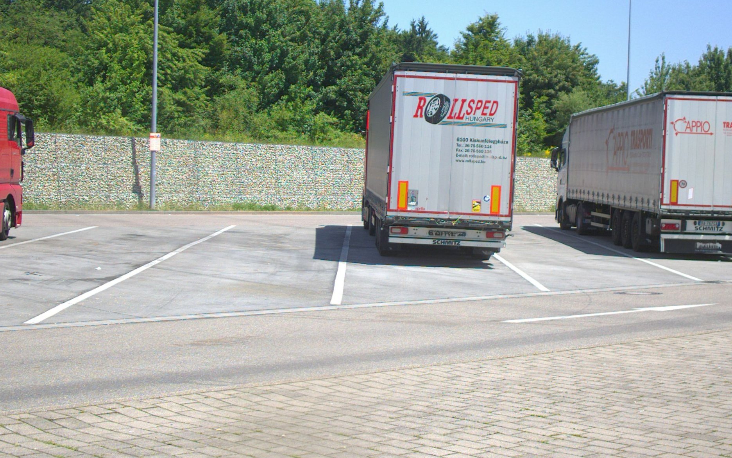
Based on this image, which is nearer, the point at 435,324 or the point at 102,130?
the point at 435,324

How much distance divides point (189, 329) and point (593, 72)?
58978 mm

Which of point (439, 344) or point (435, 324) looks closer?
point (439, 344)

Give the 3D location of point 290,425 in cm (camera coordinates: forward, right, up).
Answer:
(810, -46, -118)

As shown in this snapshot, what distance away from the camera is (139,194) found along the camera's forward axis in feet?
157

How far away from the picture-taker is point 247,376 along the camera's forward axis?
10930 mm

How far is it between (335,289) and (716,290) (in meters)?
6.82

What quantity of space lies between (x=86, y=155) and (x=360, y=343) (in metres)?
34.5

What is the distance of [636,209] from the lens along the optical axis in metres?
36.8

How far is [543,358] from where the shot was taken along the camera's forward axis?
11381mm

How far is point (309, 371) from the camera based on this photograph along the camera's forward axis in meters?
11.4

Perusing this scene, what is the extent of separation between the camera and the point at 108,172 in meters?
47.2

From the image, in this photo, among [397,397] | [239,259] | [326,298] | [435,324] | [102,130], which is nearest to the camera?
[397,397]

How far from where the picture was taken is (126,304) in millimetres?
17891

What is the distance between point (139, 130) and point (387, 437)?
4392cm

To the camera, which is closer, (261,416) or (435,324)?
(261,416)

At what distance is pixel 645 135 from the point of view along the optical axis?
3526 centimetres

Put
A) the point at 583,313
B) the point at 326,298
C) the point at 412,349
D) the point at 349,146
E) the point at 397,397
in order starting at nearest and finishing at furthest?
1. the point at 397,397
2. the point at 412,349
3. the point at 583,313
4. the point at 326,298
5. the point at 349,146

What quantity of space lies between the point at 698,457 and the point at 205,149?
1725 inches

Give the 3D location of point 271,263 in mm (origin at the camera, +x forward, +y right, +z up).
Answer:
(25770, -1810, -649)

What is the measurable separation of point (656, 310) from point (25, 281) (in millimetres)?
9382

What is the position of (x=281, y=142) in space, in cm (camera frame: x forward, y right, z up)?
(5495, -347, 354)

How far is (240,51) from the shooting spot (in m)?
55.6
